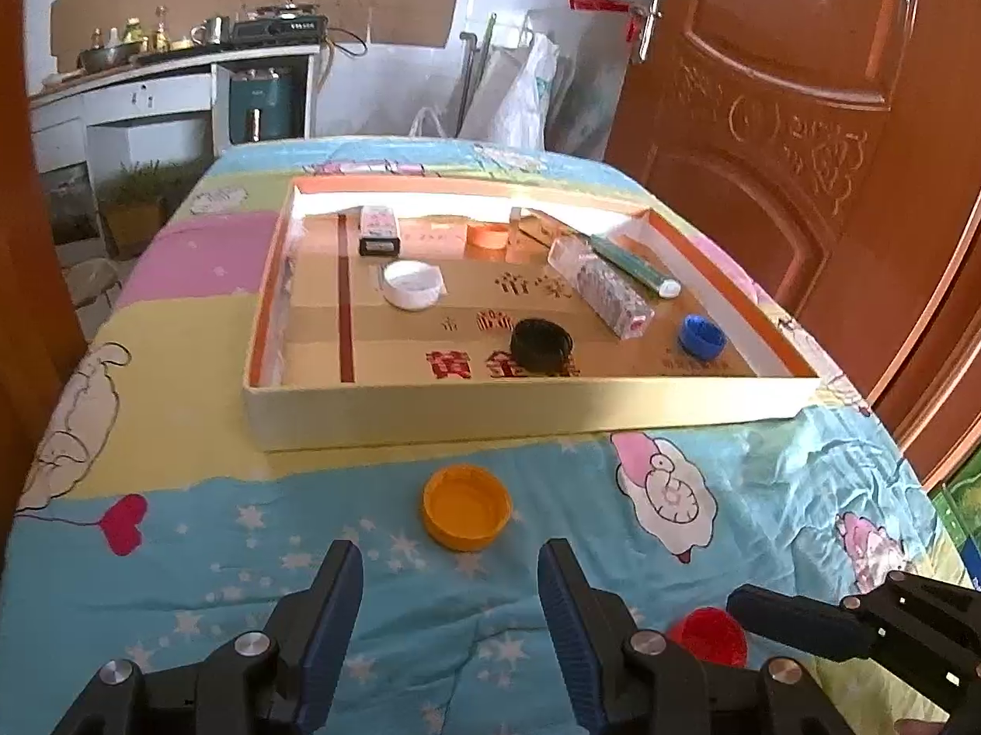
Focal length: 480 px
Moving sideways at a steady speed, the red cap @ column 707, row 634 would exit the picture slowest by heading which way, right or left?
left
Because of the blue cap @ column 701, row 336, which side of the frame is the safe lane, right or left?
left
Seen through the back of a slide of this image, which side holds the blue cap @ column 701, row 336, left or right?
left
If your eyes travel up the frame, which of the yellow-orange cap @ column 466, row 507 or the white lid is the final one they meet?
the white lid
If this photo were rotated 180 degrees, which would then sit nearer the bottom edge, the yellow-orange cap @ column 466, row 507 or the white lid?
the white lid
The arm must reach the green tube, starting from the yellow-orange cap @ column 466, row 507; which direction across the image is that, left or right?
right
